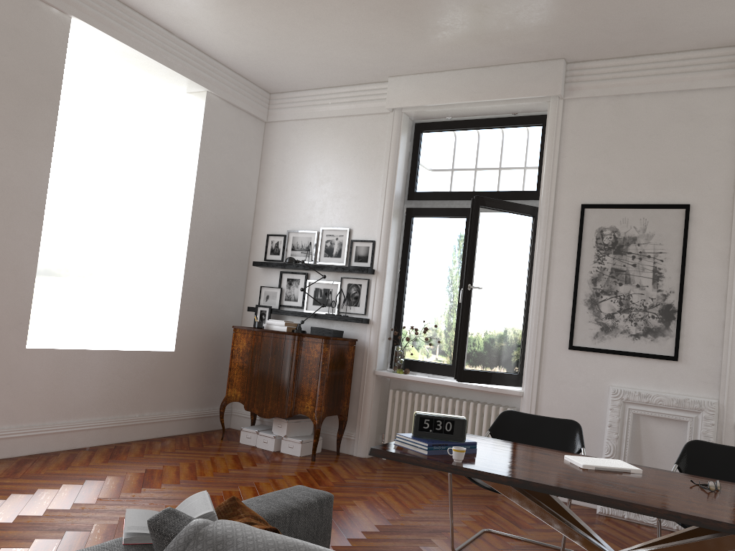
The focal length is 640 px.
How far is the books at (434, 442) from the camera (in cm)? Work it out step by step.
Edge pixels: (395, 438), (475, 448)
Real size ≈ 41.7 cm
Size in pixels = √((475 - 395)² + (448 - 438)²) = 81 px
Distance from the camera = focal length · real size / size in pixels = 640 · 41.7 / 81 = 329.5 cm
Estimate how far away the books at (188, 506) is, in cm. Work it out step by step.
Edge pixels: (123, 529), (214, 508)
Real size ≈ 29.0 cm
Size in pixels = √((214 - 123)² + (529 - 508)²) = 93 px
Distance from the camera = focal length · real size / size in pixels = 640 · 29.0 / 93 = 199.6 cm
